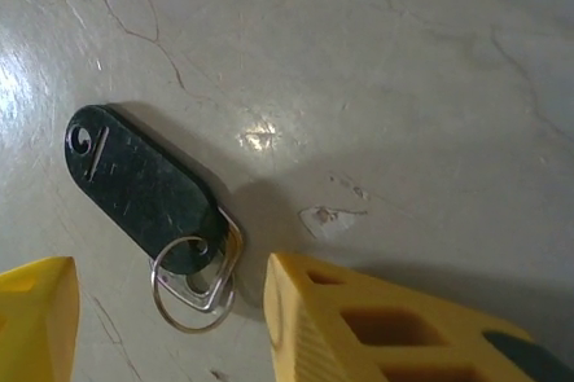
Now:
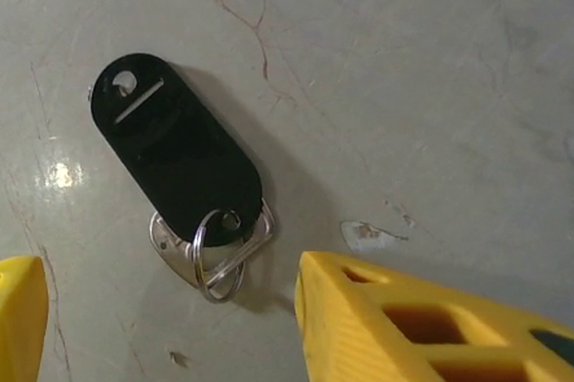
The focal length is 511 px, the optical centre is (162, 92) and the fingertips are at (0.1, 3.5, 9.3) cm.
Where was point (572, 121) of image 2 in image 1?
[492, 10]
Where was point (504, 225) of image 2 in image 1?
[461, 168]
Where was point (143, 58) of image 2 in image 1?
[87, 111]
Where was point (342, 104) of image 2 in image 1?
[254, 87]
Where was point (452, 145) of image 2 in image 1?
[372, 92]
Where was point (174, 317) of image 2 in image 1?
[203, 339]
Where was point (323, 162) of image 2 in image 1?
[260, 155]
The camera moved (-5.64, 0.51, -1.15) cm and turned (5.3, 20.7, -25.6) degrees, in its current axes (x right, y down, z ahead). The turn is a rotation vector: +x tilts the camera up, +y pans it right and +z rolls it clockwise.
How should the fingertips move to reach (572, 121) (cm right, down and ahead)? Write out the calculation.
Same point in image 1: (492, 10)
Lens distortion: small
Corrected for the turn = (492, 10) rotated by (-5.3, -20.7, 25.6) degrees = (270, 157)
Disparity in x = 270 - 572 = -302 px
Pixels from centre = 270 - 162 = 108 px
Depth = (focal length · move right - pixels from centre · move ahead) / disparity = (511 · (-5.64) - 108 · (-1.15)) / (-302) = (-2882.04 - (-124.2)) / (-302) = -2757.84 / (-302) = 9.1 cm
Right of the camera = (x - centre x) · depth / focal length = (572 - 162) · 9.1 / 511 = 7.3 cm
Down from the camera = (y - centre y) · depth / focal length = (121 - 92) · 9.1 / 511 = 0.5 cm
Offset = (right, down, depth) - fingertips = (7.3, 0.5, 9.1) - (0.1, 3.5, 9.3) = (7.2, -3.0, -0.2) cm
Between the fingers? no
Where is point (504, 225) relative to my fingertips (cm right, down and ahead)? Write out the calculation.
Same point in image 1: (461, 168)
Lens distortion: small
Corrected for the turn = (461, 168) rotated by (-5.3, -20.7, 25.6) degrees = (194, 278)
Disparity in x = 194 - 504 = -310 px
Pixels from centre = 194 - 162 = 32 px
Depth = (focal length · move right - pixels from centre · move ahead) / disparity = (511 · (-5.64) - 32 · (-1.15)) / (-310) = (-2882.04 - (-36.8)) / (-310) = -2845.24 / (-310) = 9.2 cm
Right of the camera = (x - centre x) · depth / focal length = (504 - 162) · 9.2 / 511 = 6.2 cm
Down from the camera = (y - centre y) · depth / focal length = (225 - 92) · 9.2 / 511 = 2.4 cm
Offset = (right, down, depth) - fingertips = (6.2, 2.4, 9.2) - (0.1, 3.5, 9.3) = (6.1, -1.1, -0.1) cm
Between the fingers? no
